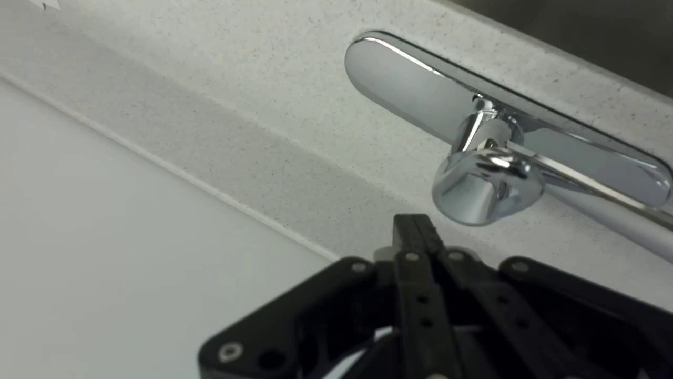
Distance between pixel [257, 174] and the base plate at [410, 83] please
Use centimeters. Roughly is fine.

A string stretched from pixel [257, 174] to the base plate at [410, 83] would measure 19 centimeters.

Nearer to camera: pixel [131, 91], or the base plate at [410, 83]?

In the comparison between pixel [131, 91] and the base plate at [410, 83], the closer to the camera is the base plate at [410, 83].

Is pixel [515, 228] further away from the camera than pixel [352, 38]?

yep

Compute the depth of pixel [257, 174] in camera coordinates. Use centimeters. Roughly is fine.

In this image, the depth of pixel [257, 174] is roughly 40 centimeters.

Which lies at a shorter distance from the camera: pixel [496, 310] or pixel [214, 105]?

From the camera's viewpoint, the closer of pixel [496, 310] and pixel [214, 105] is pixel [496, 310].

